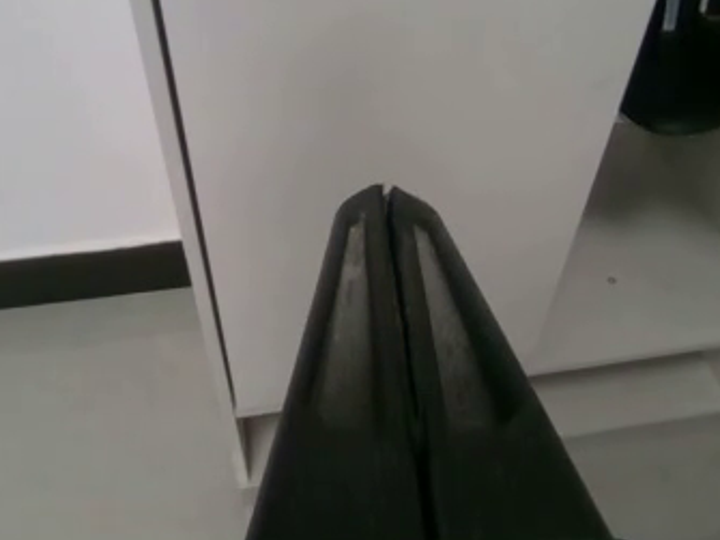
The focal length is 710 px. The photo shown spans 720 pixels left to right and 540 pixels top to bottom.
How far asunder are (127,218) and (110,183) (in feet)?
0.115

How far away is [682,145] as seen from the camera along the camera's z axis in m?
0.554

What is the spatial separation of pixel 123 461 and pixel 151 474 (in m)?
0.024

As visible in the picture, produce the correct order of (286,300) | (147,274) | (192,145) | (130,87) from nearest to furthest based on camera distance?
1. (192,145)
2. (286,300)
3. (130,87)
4. (147,274)

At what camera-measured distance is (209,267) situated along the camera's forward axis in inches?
12.49

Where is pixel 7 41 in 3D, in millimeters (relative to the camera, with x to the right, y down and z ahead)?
(-225, -145, 431)

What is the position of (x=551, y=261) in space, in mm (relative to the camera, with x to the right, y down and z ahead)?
(98, -5, 366)

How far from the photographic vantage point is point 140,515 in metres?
0.490

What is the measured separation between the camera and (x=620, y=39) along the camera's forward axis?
27.3cm

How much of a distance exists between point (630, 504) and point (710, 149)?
10.36 inches

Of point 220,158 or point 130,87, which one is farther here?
point 130,87

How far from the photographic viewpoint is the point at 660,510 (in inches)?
20.14

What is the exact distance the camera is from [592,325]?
47.9 cm

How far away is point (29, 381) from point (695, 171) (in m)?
0.540

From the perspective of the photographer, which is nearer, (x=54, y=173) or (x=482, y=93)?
(x=482, y=93)

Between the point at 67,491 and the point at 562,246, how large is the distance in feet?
1.247

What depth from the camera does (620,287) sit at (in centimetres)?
49.8

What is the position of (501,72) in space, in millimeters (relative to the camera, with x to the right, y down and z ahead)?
(55, -77, 272)

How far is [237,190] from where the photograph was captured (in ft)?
0.937

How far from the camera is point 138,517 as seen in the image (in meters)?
0.490

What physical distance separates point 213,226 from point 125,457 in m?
0.288

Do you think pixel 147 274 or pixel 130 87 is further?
pixel 147 274

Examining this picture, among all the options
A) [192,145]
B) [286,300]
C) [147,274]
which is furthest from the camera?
[147,274]
